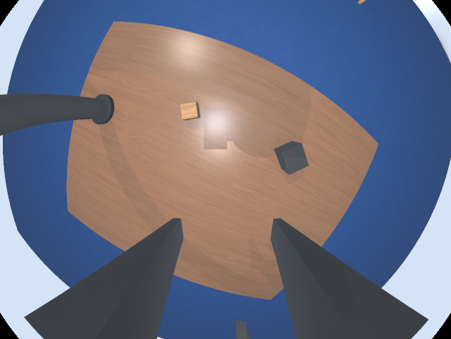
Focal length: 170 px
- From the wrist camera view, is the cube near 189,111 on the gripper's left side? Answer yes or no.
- Yes
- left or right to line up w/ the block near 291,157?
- Right
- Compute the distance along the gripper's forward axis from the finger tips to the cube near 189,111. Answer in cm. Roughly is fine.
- About 27cm
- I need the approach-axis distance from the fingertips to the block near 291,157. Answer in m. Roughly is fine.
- About 0.25m
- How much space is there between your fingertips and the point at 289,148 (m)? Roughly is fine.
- About 0.29m
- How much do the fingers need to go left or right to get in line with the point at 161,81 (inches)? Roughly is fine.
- 7in to the left
